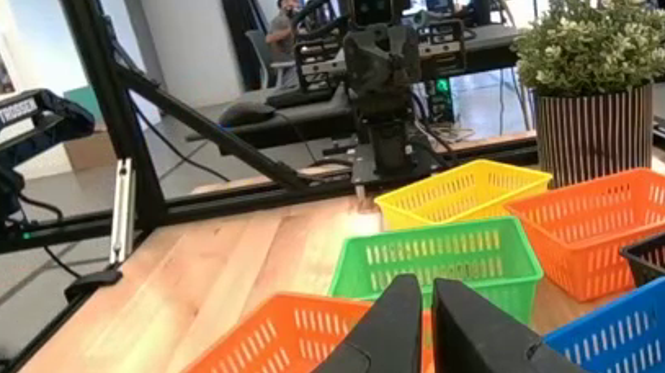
- Would the orange basket at (592,216) remain out ahead of the end effector after it moves 20 centimeters forward? Reply YES or NO.
- YES
- left or right for the green basket at (476,251)
- Right
- How far away from the viewer does the green basket at (476,251) sit, in centimeters? A rough figure will do.
- 43 centimeters
